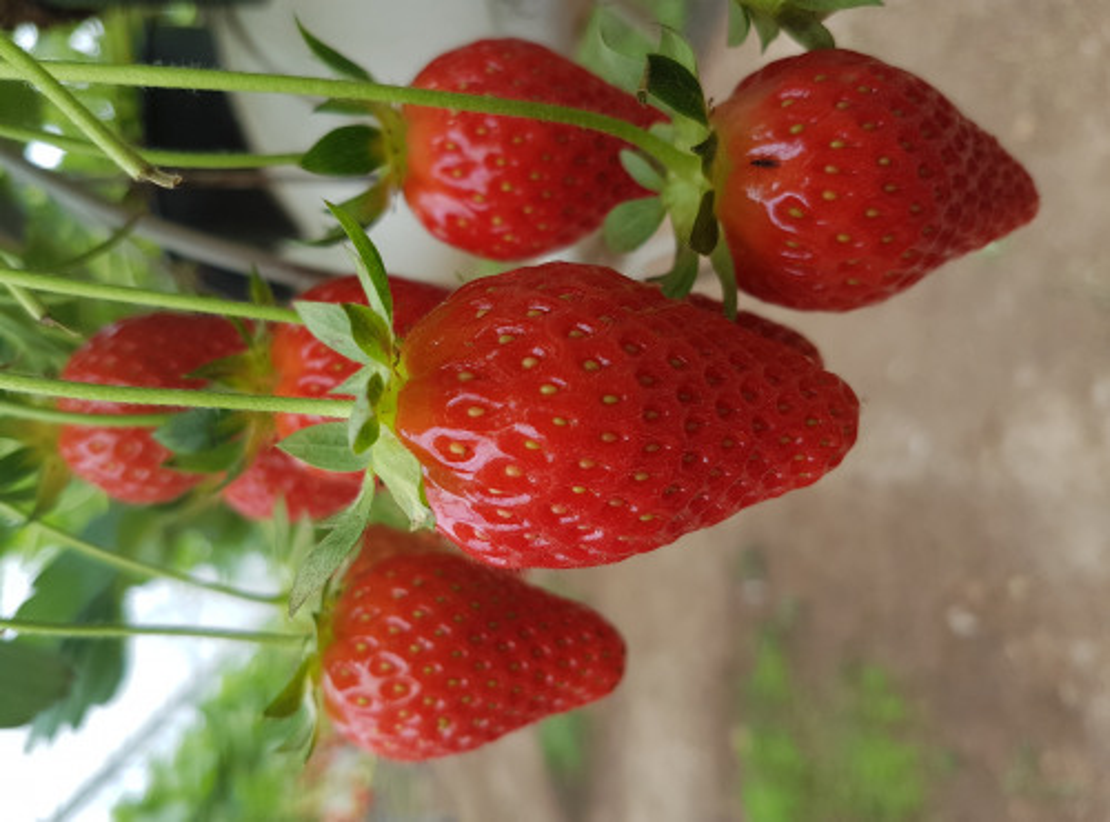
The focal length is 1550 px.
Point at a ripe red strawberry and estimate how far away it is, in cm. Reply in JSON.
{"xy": [602, 418], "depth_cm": 16.4}
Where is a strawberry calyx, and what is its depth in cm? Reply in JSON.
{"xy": [362, 425], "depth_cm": 16.3}
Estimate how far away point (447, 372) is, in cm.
16.6
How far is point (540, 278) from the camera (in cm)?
17.4
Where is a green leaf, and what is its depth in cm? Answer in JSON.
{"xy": [331, 549], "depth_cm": 17.2}
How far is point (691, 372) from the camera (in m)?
0.170
